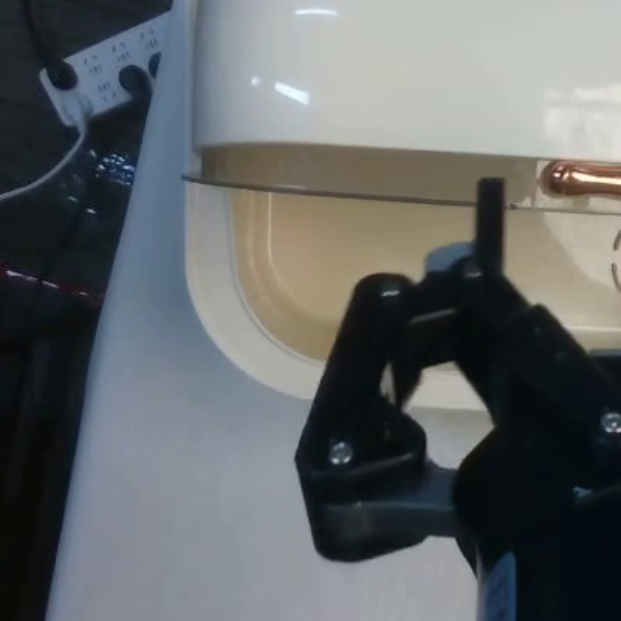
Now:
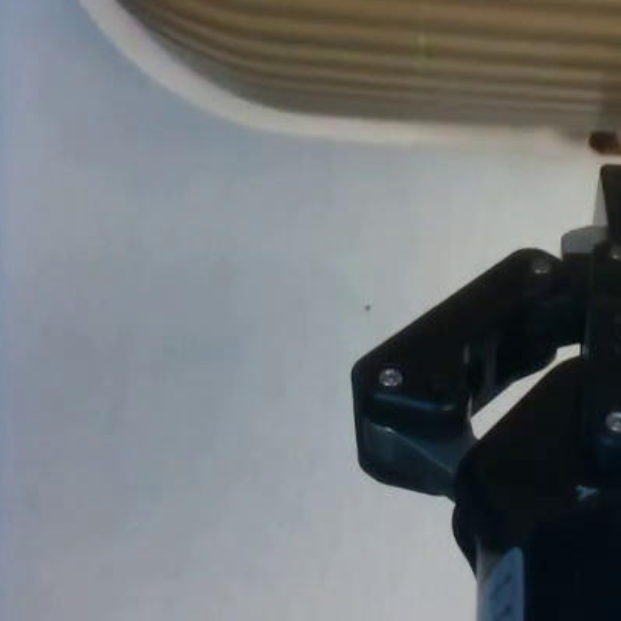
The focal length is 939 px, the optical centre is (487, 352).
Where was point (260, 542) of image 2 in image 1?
out of view
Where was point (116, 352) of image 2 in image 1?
[158, 583]
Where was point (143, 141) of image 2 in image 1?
[200, 424]
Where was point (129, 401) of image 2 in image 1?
out of view
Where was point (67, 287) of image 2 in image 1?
[128, 532]
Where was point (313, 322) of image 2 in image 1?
[311, 557]
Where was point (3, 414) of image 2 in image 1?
out of view
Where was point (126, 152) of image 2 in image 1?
[187, 432]
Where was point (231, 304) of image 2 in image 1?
[250, 543]
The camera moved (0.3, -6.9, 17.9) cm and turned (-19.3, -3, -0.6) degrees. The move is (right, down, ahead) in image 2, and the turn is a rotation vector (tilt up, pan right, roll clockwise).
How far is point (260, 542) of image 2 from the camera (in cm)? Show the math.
Match in image 1: out of view, so can't triangulate
Estimated depth ≈ 54.7 cm
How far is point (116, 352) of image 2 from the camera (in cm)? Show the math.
Match in image 1: (158, 583)
Lens distortion: small
With the camera's turn undone = (158, 583) rotated by (19.3, 3, 0.6) degrees = (219, 258)
Disparity in x = 219 - 116 = 103 px
Pixels from centre = 219 - 487 = -268 px
Depth = (focal length × move right - pixels from centre × move ahead) / disparity = (939 × 0.3 - (-268) × 17.9) / 103 = (281.7 - (-4797.2)) / 103 = 5078.9 / 103 = 49.3 cm
